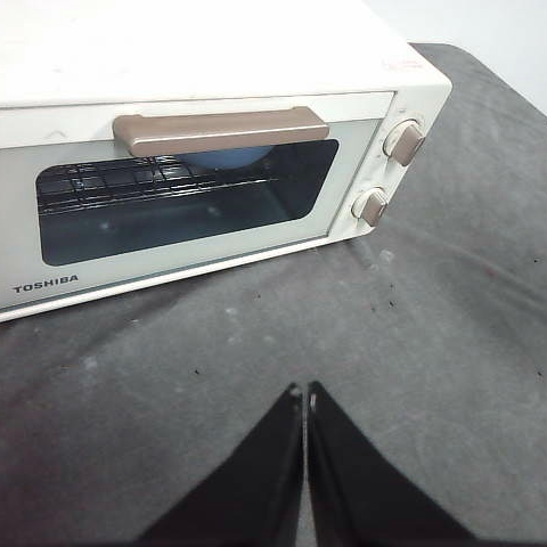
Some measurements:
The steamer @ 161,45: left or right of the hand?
Left, that's it.
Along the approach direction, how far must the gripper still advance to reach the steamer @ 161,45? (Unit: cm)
Still 24 cm.
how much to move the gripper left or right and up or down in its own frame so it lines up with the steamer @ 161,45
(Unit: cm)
Go 9 cm left and 9 cm up.
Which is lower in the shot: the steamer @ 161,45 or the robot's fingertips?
In the shot, the robot's fingertips appear lower than the steamer @ 161,45.
